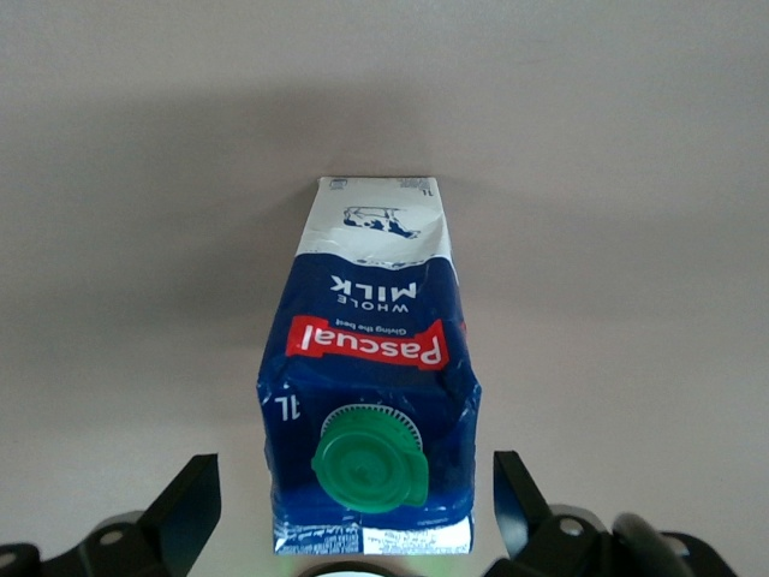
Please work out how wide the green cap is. Roughly 3.4 cm.
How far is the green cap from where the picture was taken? Roughly 13.4 cm.
